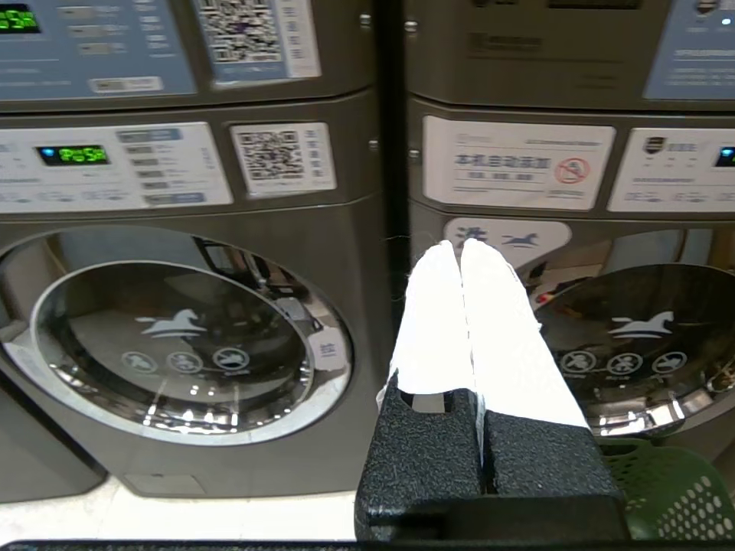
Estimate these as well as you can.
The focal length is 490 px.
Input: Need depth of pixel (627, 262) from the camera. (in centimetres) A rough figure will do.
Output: 60 centimetres
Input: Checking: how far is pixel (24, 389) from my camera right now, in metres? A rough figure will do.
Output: 0.91 metres
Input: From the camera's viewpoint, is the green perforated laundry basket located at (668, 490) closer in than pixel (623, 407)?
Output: No
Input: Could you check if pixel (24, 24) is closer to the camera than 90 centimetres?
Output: Yes
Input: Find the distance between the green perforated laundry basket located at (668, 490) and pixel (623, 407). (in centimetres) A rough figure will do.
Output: 32 centimetres
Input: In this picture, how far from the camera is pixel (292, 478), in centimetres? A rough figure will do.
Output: 112 centimetres
